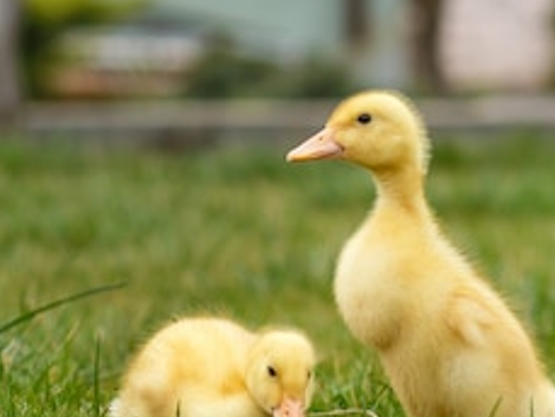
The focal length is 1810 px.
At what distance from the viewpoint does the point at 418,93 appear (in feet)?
50.1

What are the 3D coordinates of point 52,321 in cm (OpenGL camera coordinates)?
(-56, -28, -450)

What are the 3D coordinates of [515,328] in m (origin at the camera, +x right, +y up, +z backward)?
(0.37, -0.18, -2.77)

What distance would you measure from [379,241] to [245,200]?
4.96m

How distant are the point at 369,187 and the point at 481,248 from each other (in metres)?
1.70

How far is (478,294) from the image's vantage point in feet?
9.12

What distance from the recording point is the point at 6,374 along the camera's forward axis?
3.34 m

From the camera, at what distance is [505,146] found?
10.6 meters

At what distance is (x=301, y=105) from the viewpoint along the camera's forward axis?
14965 mm

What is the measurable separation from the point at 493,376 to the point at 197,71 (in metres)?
13.2

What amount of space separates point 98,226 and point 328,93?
365 inches

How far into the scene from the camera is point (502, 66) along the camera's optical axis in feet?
59.8

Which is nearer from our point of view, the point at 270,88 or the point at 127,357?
the point at 127,357

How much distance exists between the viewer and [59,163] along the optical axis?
9.23 m

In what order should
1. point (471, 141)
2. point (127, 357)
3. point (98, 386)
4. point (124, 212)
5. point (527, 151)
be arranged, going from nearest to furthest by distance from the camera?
1. point (98, 386)
2. point (127, 357)
3. point (124, 212)
4. point (527, 151)
5. point (471, 141)

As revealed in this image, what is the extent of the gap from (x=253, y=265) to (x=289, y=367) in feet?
9.88

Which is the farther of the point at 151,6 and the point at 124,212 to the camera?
the point at 151,6

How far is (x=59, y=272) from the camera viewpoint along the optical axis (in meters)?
5.56

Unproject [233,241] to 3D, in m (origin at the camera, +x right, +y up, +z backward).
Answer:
(-0.15, -0.11, -6.26)

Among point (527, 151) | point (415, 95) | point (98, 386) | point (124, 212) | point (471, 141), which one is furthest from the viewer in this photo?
point (415, 95)

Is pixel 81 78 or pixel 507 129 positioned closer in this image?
pixel 507 129

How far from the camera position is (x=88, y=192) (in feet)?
25.4

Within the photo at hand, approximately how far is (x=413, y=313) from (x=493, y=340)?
13 centimetres
